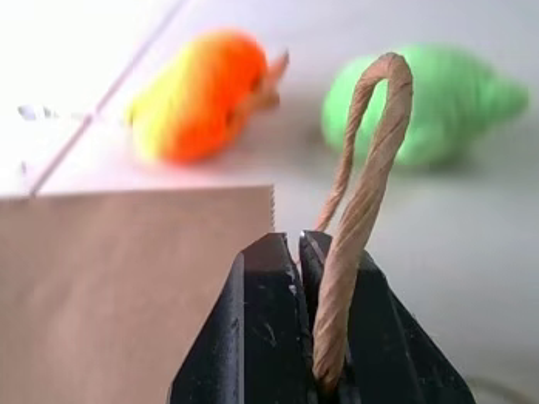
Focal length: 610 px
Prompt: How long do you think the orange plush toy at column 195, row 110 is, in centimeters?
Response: 9.3 centimeters

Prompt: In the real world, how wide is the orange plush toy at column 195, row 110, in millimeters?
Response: 54 millimeters

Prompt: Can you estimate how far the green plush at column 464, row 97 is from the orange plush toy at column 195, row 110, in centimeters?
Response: 13.8 centimeters

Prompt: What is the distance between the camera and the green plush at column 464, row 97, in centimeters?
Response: 30.4 centimeters

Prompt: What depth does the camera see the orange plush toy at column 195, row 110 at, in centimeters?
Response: 32.6 centimeters

